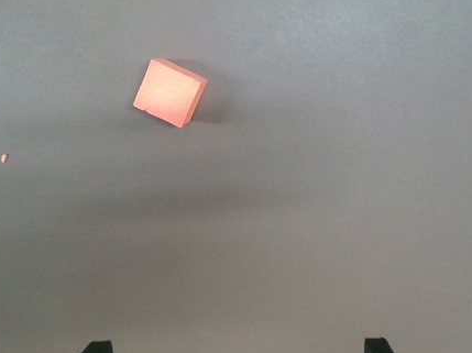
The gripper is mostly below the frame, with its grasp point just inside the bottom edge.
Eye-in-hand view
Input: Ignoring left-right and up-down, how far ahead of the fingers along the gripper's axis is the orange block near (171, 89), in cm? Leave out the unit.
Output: 34.4
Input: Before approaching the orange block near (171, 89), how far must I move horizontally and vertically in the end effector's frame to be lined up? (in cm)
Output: 9.7 to the left; 13.7 up
